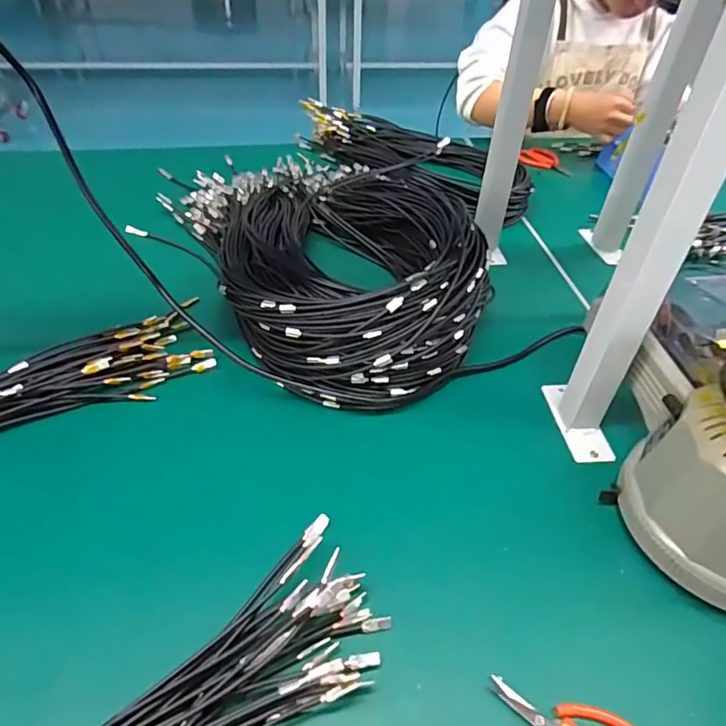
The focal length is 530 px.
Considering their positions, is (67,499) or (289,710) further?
(67,499)

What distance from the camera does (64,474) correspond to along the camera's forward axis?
48.6 centimetres

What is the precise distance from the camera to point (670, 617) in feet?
1.308

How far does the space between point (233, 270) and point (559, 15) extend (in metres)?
0.931

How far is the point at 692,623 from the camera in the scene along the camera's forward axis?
1.295 ft

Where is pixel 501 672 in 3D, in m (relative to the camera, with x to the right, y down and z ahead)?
(0.094, 0.209, 0.363)

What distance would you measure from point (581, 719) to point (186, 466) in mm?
388

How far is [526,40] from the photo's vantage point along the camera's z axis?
595 mm

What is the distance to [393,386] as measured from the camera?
1.773ft

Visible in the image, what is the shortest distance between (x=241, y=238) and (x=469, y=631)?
483 millimetres

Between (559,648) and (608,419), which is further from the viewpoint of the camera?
(608,419)

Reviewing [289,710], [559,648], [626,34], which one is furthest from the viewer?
[626,34]

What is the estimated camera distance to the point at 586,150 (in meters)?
1.088

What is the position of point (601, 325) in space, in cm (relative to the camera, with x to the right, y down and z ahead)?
(20.3, -3.2, 45.5)

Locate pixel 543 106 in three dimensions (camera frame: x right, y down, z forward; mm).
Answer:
(335, -478, 997)

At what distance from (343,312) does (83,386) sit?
0.882 feet

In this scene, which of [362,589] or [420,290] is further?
[420,290]

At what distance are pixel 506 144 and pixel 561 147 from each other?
51.2 centimetres

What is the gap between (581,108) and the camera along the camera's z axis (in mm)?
973

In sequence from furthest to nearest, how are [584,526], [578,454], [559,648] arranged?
[578,454] → [584,526] → [559,648]

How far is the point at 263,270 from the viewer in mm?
582

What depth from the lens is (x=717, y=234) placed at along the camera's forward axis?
822mm

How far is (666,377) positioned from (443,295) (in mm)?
205
